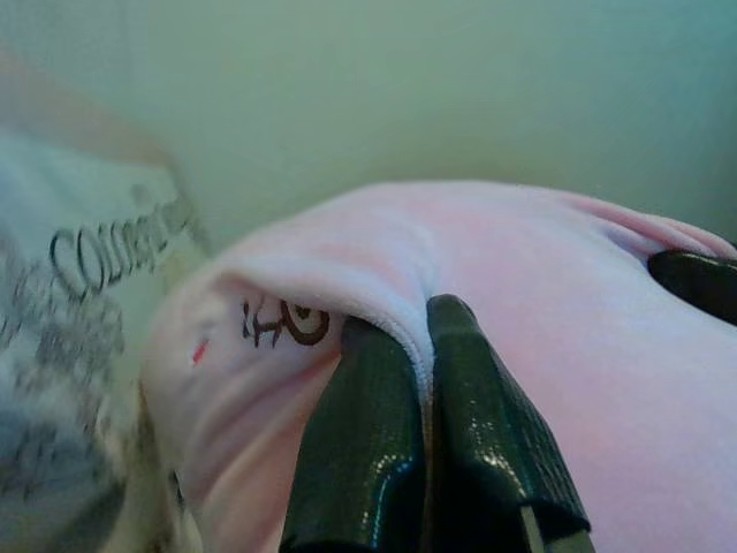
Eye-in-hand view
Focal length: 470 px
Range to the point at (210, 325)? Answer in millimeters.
136 millimeters
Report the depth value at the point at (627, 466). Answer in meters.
0.08 meters
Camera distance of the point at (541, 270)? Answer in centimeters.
14 centimeters
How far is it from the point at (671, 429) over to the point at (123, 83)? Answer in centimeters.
107 centimeters
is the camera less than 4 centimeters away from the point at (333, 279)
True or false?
false
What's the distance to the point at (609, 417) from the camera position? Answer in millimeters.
90 millimeters
